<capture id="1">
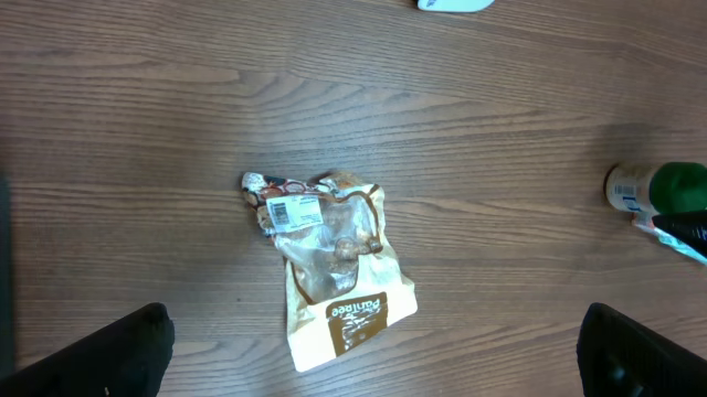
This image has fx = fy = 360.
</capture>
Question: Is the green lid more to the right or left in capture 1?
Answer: Right.

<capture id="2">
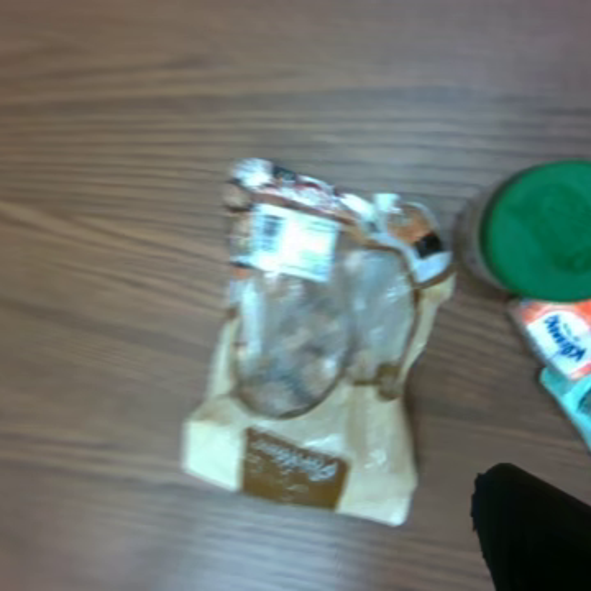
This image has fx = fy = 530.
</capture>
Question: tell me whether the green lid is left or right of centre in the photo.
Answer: Right.

